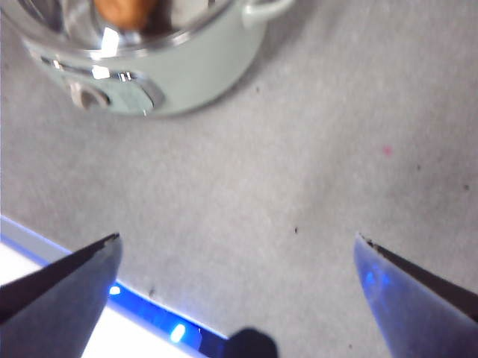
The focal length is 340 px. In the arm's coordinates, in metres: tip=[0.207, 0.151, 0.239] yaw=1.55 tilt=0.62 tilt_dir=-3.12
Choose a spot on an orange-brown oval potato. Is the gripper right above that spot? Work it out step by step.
Orange-brown oval potato: at (127, 14)
Spot straight below the gripper: (249, 254)
Offset right in the picture ≈ -0.114 m
Offset up in the picture ≈ 0.216 m
Picture right, in the arm's axes = (cos(yaw), sin(yaw)) = (cos(1.55), sin(1.55)) = (0.021, 1.000)
Picture up, in the arm's axes = (-sin(yaw), cos(yaw)) = (-1.000, 0.021)
Move = offset right · picture right + offset up · picture up = -0.114 · (0.021, 1.000) + 0.216 · (-1.000, 0.021) = (-0.218, -0.109) m
New position = tip + move = (0.207, 0.151) + (-0.218, -0.109) = (-0.011, 0.042) m
Length of the move = √((-0.218)² + (-0.109)²) = 0.244 m
Lined up (within 0.02 m)? 0.244 ≥ 0.02, so no
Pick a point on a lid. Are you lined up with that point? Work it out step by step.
Lid: at (95, 29)
Spot straight below the gripper: (249, 254)
Offset right in the picture ≈ -0.149 m
Offset up in the picture ≈ 0.212 m
Picture right, in the arm's axes = (cos(yaw), sin(yaw)) = (cos(1.55), sin(1.55)) = (0.021, 1.000)
Picture up, in the arm's axes = (-sin(yaw), cos(yaw)) = (-1.000, 0.021)
Move = offset right · picture right + offset up · picture up = -0.149 · (0.021, 1.000) + 0.212 · (-1.000, 0.021) = (-0.215, -0.145) m
New position = tip + move = (0.207, 0.151) + (-0.215, -0.145) = (-0.008, 0.006) m
Length of the move = √((-0.215)² + (-0.145)²) = 0.259 m
Lined up (within 0.02 m)? 0.259 ≥ 0.02, so no
